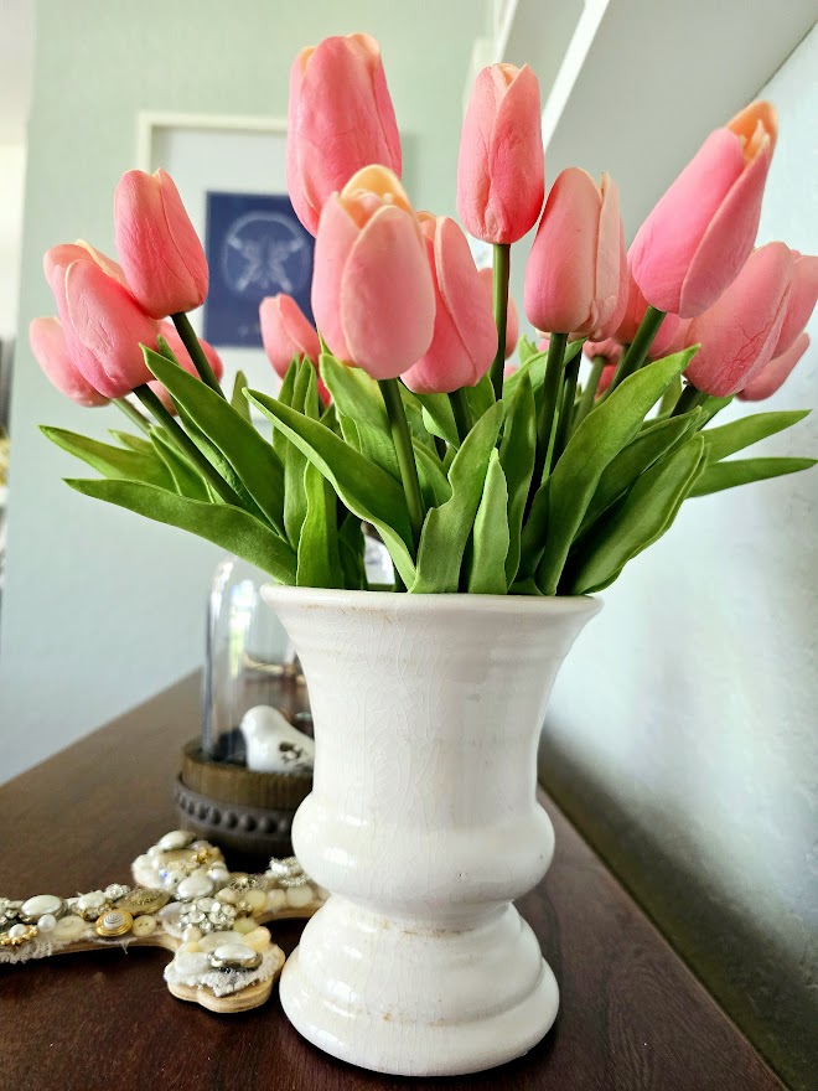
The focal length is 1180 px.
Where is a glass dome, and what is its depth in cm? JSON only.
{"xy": [246, 663], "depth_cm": 79.1}
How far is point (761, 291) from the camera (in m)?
0.439
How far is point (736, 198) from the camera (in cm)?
39.2
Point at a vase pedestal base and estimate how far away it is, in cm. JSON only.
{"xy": [419, 989], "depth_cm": 46.7}
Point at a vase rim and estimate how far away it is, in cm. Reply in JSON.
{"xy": [435, 600], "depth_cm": 43.5}
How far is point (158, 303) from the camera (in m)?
0.455
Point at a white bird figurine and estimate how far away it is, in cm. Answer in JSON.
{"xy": [275, 743], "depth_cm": 69.0}
